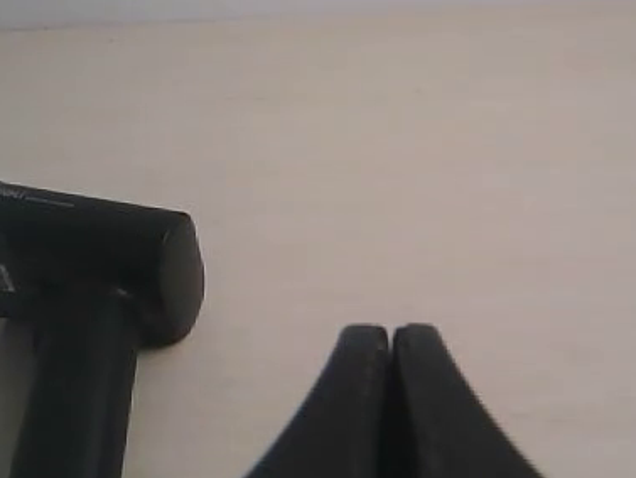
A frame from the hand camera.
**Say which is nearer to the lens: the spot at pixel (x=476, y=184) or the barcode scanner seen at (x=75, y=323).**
The barcode scanner seen at (x=75, y=323).

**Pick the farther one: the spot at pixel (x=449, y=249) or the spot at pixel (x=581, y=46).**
The spot at pixel (x=581, y=46).

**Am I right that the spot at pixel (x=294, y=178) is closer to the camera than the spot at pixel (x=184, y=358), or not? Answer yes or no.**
No.

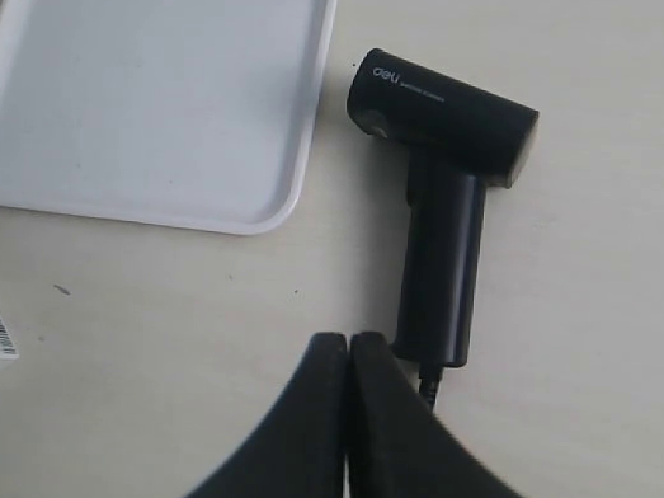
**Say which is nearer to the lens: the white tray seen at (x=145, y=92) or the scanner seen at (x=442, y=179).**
The scanner.

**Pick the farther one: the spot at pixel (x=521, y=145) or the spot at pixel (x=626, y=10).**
The spot at pixel (x=626, y=10).

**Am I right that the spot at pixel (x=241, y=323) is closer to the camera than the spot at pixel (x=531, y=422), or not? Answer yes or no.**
No.

